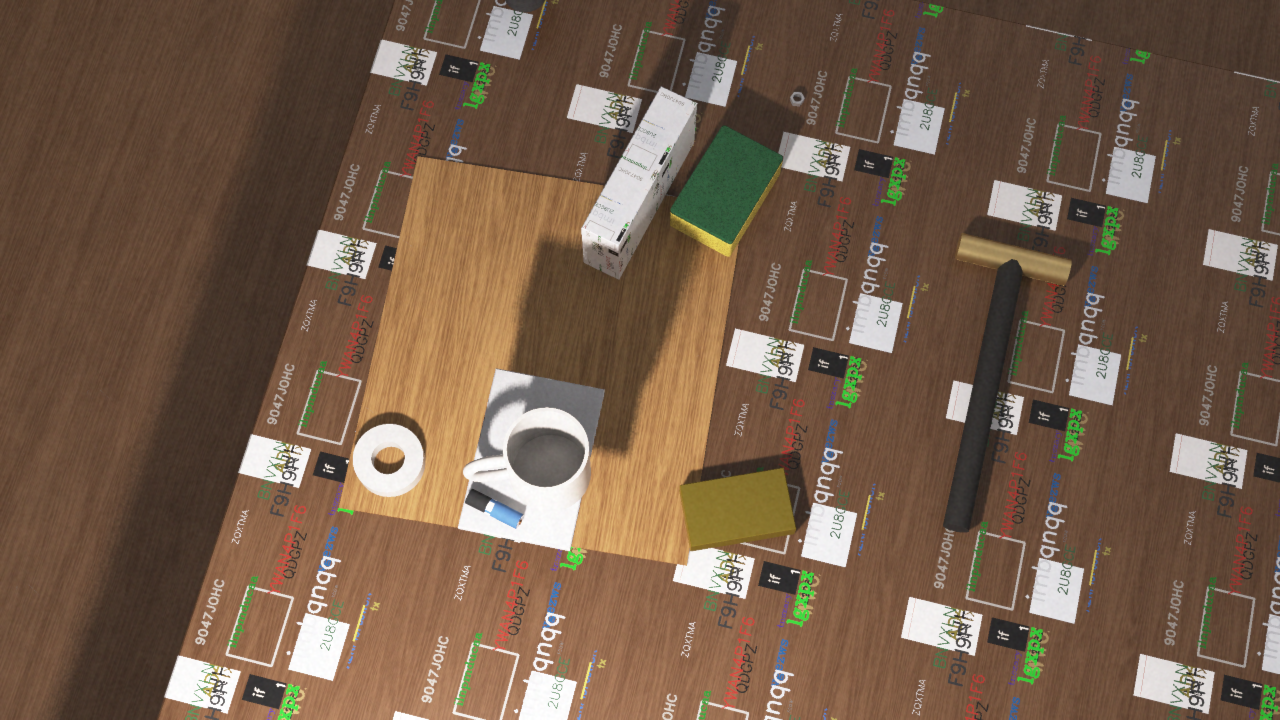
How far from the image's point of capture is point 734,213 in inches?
66.45

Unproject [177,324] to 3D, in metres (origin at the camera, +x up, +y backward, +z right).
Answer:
(0.049, -2.368, -0.635)

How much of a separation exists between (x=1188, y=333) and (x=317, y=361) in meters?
0.856

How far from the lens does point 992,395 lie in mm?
1654

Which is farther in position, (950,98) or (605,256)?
(950,98)

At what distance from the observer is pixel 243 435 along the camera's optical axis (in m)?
2.321

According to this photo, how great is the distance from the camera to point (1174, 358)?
1691mm

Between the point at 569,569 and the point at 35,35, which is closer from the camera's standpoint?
the point at 569,569

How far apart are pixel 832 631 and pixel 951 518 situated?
15.4 cm

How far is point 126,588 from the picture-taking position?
2.257 meters

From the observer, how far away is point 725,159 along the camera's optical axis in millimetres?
1705

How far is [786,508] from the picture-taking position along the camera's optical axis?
161.5 centimetres

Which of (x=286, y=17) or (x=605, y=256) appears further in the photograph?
(x=286, y=17)

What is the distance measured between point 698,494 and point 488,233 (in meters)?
0.343

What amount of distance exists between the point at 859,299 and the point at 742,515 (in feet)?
0.842

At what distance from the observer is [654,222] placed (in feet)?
5.670

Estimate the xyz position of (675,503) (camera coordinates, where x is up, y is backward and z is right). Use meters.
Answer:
(-0.137, -1.642, 0.034)
